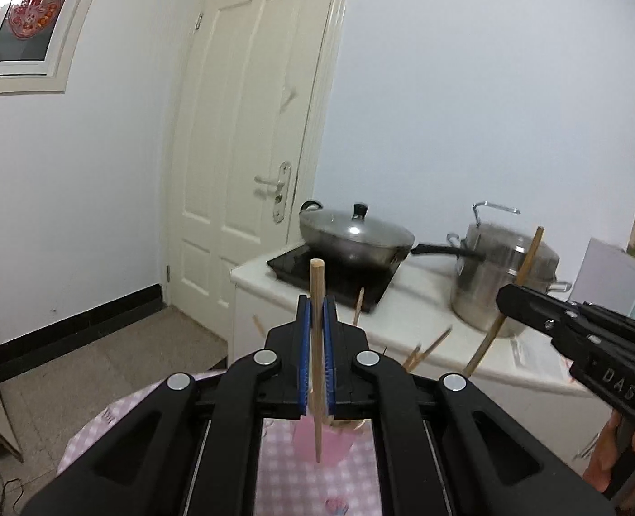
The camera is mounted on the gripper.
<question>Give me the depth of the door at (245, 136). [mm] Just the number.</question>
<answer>1112</answer>
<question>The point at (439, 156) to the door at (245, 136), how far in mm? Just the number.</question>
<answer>801</answer>
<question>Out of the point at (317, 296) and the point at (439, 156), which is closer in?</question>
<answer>point at (317, 296)</answer>
